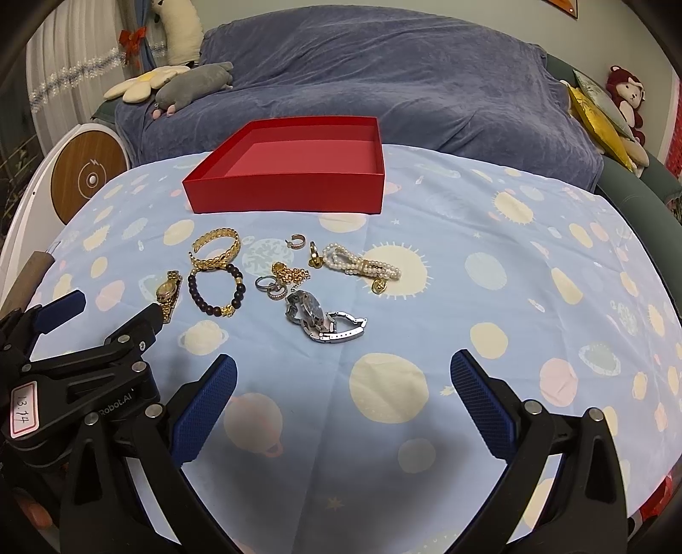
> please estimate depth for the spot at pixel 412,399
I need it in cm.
15.6 cm
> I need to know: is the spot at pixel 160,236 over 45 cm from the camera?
No
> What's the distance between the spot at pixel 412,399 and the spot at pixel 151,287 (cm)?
26.2 cm
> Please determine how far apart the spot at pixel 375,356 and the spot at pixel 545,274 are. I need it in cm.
21.3 cm
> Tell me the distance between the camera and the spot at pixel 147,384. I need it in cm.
7.9 cm
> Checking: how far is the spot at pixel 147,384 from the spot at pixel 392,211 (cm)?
27.9 cm
